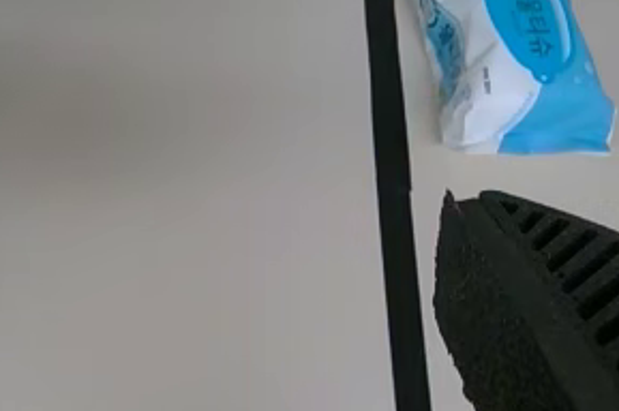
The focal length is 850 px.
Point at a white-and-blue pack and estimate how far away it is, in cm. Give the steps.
Position in the image: (510, 56)
Edges: (433, 66), (582, 36)
Size in the image = sqrt((582 - 433)^2 + (66 - 36)^2) = 152 px
Actual size: about 8.1 cm
Distance from the camera = focal length * actual size / size in the image = 850 * 8.1 / 152 = 45.3 cm
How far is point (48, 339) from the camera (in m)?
0.432
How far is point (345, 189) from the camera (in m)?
0.469
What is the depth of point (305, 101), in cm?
49.2
